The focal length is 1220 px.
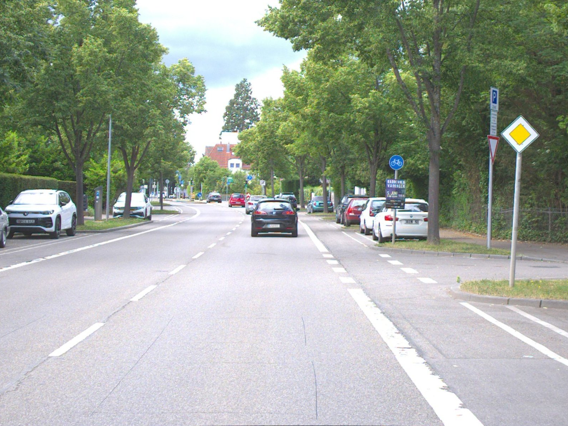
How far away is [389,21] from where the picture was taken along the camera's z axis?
3286cm

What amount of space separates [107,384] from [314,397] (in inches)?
66.5

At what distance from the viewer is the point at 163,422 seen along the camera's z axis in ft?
26.7

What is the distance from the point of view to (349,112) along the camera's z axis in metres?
53.0

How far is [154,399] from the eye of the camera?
29.9 feet

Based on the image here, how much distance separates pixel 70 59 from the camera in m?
47.0

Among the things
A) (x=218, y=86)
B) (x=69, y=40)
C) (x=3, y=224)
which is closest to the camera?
(x=3, y=224)

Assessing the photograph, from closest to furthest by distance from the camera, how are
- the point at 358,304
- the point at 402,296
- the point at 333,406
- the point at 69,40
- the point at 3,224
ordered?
the point at 333,406 < the point at 358,304 < the point at 402,296 < the point at 3,224 < the point at 69,40

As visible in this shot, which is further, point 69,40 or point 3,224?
point 69,40

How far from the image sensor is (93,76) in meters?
47.3

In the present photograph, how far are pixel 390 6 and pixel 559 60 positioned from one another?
571 centimetres

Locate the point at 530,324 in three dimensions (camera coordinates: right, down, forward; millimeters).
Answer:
(3004, 1345, 14793)

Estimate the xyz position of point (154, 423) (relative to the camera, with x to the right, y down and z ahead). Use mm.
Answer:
(-873, 1405, 8197)

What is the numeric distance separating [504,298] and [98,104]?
3141 centimetres

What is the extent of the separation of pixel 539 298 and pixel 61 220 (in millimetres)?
25946

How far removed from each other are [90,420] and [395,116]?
4352 cm

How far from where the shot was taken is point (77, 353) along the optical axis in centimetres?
1169

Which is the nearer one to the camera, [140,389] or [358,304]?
[140,389]

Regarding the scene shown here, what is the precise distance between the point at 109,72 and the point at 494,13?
64.7ft

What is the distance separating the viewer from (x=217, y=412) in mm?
8497

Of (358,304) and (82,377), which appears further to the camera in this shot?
(358,304)

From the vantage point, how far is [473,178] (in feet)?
161

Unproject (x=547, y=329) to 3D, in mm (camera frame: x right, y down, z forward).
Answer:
(3088, 1350, 14217)
